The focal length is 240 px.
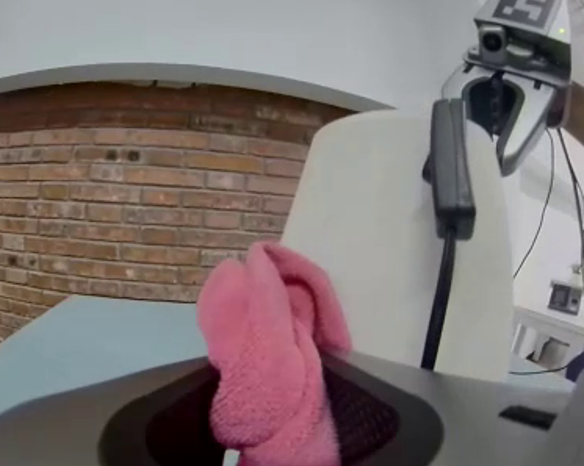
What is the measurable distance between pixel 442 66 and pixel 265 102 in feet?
2.310

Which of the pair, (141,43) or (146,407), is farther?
(141,43)

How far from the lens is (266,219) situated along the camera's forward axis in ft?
2.336

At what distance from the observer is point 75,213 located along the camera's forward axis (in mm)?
528

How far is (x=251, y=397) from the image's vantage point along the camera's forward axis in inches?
2.70

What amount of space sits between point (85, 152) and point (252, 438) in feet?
2.663

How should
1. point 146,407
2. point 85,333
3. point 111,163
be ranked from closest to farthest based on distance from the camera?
point 146,407 < point 85,333 < point 111,163

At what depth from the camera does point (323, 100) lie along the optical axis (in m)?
0.678

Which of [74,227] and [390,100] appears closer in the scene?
[74,227]

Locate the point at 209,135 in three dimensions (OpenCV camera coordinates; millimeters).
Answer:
(-239, -292, 637)

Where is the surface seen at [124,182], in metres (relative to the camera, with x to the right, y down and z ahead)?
(-0.480, -0.152, 0.571)

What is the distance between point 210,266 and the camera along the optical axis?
669mm

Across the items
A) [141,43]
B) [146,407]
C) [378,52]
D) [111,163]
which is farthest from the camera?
[378,52]

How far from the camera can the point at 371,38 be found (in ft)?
2.060

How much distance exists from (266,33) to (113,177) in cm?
59.7

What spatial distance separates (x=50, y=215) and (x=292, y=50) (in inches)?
33.96

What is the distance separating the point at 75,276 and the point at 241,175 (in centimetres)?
61.3

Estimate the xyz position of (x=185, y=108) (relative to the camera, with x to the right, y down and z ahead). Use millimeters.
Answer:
(-306, -374, 606)

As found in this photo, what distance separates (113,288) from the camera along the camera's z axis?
584 millimetres

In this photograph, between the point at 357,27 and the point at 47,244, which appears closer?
the point at 47,244

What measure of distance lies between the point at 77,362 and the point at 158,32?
0.794 meters

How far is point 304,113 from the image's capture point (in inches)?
28.31

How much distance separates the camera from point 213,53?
0.495 m
